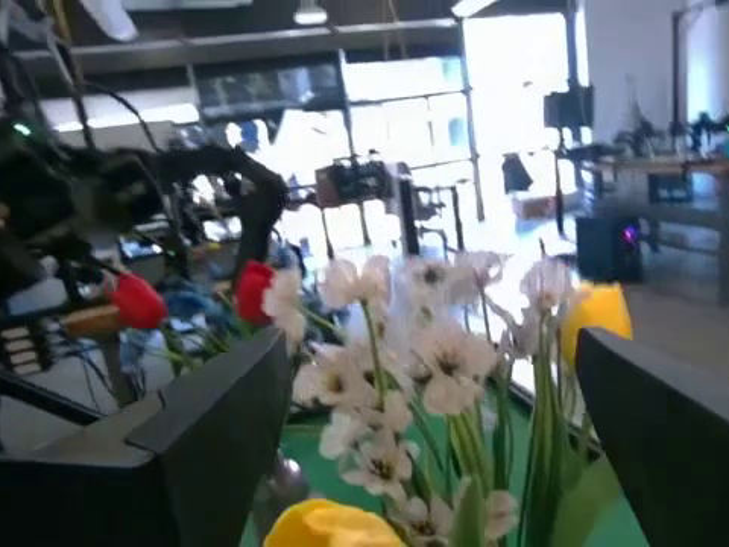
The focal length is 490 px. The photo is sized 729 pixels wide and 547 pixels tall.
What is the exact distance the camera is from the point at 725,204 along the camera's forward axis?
9.802ft

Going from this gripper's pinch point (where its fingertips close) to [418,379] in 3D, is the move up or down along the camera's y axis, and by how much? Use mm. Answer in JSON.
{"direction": "down", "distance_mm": 32}

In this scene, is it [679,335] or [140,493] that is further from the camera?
[679,335]

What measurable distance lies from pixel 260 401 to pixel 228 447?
0.013 metres

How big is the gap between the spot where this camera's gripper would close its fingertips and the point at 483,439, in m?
0.147

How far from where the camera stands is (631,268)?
11.247 ft

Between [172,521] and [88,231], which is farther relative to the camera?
[88,231]

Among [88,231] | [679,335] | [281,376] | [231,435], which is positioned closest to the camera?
[231,435]

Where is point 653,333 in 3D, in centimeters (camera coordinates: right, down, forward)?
(170.4, 35.3, 277.6)

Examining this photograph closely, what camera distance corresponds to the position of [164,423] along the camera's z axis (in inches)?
2.60

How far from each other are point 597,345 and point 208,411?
7.2 cm

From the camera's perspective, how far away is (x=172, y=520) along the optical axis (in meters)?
0.063

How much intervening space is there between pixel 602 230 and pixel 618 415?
3.778 metres

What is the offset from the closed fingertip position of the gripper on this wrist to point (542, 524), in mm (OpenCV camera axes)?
(71, 107, 129)

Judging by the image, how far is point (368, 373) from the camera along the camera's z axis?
0.237 meters

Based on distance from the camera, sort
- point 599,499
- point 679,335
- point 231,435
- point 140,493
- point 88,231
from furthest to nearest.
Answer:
point 679,335
point 88,231
point 599,499
point 231,435
point 140,493

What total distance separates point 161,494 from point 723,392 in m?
0.079

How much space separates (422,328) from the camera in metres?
0.233

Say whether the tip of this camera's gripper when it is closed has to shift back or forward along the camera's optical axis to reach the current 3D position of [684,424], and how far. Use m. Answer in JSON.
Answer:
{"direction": "back", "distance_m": 0.038}

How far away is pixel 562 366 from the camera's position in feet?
0.771

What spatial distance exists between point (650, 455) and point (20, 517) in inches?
3.31

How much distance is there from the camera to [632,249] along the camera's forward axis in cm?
341.6

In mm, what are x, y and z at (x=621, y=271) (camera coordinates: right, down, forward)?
(1855, -17, 3411)

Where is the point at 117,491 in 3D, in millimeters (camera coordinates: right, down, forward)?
(-25, 22, 52)

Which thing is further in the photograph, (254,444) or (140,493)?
(254,444)

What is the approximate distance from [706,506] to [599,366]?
0.101 ft

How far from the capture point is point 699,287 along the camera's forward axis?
326.5 centimetres
